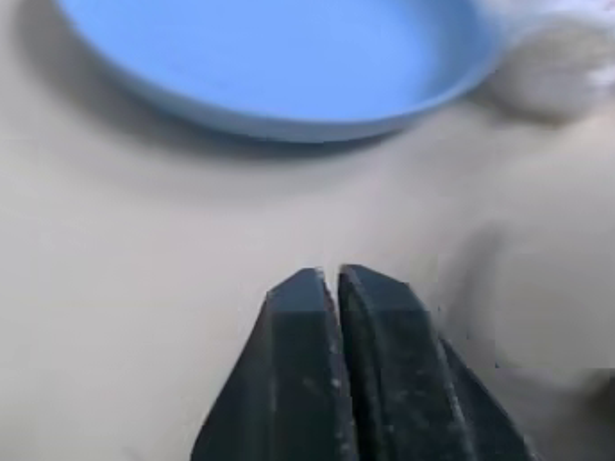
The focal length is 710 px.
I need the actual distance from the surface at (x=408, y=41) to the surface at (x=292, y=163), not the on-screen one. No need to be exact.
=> 0.10 m
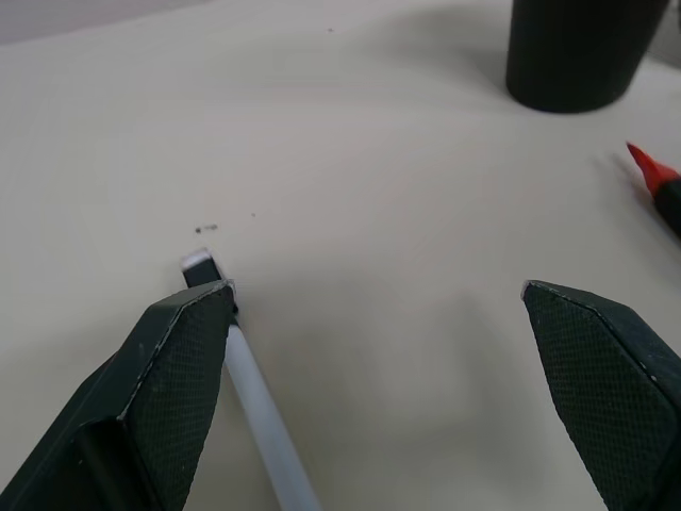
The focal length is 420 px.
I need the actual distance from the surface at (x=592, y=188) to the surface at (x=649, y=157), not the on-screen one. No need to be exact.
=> 0.03 m
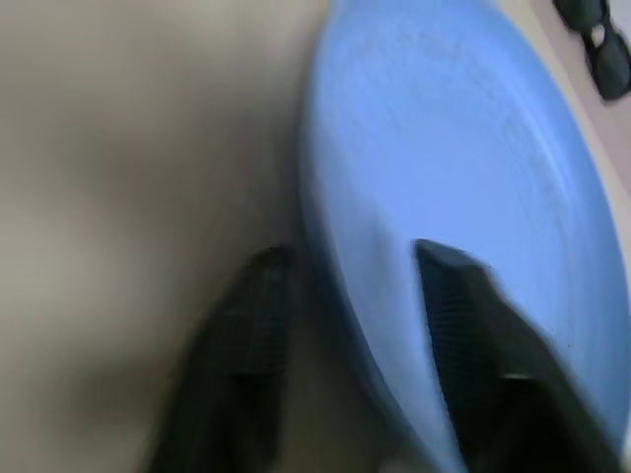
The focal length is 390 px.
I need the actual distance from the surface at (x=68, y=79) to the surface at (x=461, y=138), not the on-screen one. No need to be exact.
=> 0.15 m
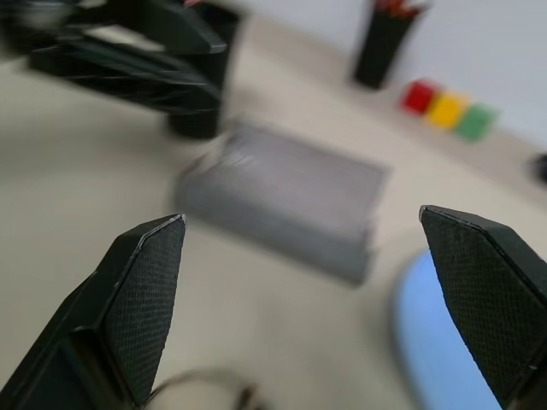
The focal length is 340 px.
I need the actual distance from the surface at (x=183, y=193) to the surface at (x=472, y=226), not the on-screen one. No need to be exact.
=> 0.19 m
